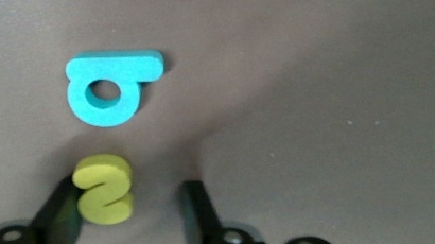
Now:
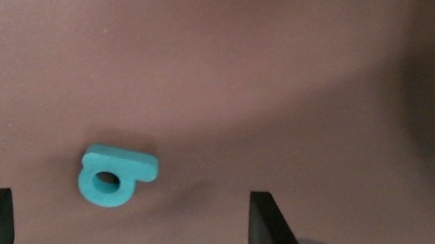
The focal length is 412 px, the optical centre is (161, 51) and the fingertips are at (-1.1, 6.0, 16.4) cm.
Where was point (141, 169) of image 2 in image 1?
[143, 65]
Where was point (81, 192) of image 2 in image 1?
[74, 112]
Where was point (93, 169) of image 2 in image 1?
[83, 79]
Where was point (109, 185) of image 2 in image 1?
[108, 99]
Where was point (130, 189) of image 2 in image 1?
[135, 96]
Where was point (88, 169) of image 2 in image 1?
[77, 80]
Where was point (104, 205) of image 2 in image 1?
[105, 124]
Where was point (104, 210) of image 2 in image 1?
[106, 130]
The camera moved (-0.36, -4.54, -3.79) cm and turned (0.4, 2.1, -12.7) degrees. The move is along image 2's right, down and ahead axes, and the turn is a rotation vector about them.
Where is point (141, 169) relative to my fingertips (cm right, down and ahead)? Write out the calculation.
Same point in image 1: (143, 65)
Lens distortion: small
With the camera's turn undone = (143, 65) rotated by (-0.4, -2.1, 12.7) degrees = (125, 62)
Parallax in y = 62 - 169 = -107 px
Pixels from centre = 62 - 51 = 11 px
Depth = (focal length * move down - pixels from centre * move ahead) / parallax = (412 * (-4.54) - 11 * (-3.79)) / (-107) = (-1870.48 - (-41.69)) / (-107) = -1828.79 / (-107) = 17.1 cm
Right of the camera = (x - centre x) * depth / focal length = (141 - 161) * 17.1 / 412 = -0.8 cm
Down from the camera = (y - centre y) * depth / focal length = (169 - 51) * 17.1 / 412 = 4.9 cm
Offset = (right, down, depth) - fingertips = (-0.8, 4.9, 17.1) - (-1.1, 6.0, 16.4) = (0.3, -1.1, 0.7) cm
If I closed now, would that point be between the fingertips? maybe
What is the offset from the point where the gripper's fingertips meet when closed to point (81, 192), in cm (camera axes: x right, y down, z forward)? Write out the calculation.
Same point in image 1: (74, 112)
Lens distortion: small
With the camera's turn undone = (74, 112) rotated by (-0.4, -2.1, 12.7) degrees = (46, 93)
Parallax in y = 93 - 192 = -99 px
Pixels from centre = 93 - 51 = 42 px
Depth = (focal length * move down - pixels from centre * move ahead) / parallax = (412 * (-4.54) - 42 * (-3.79)) / (-99) = (-1870.48 - (-159.18)) / (-99) = -1711.3 / (-99) = 17.3 cm
Right of the camera = (x - centre x) * depth / focal length = (81 - 161) * 17.3 / 412 = -3.4 cm
Down from the camera = (y - centre y) * depth / focal length = (192 - 51) * 17.3 / 412 = 5.9 cm
Offset = (right, down, depth) - fingertips = (-3.4, 5.9, 17.3) - (-1.1, 6.0, 16.4) = (-2.3, -0.1, 0.9) cm
If I closed now, would that point be between the fingertips? maybe
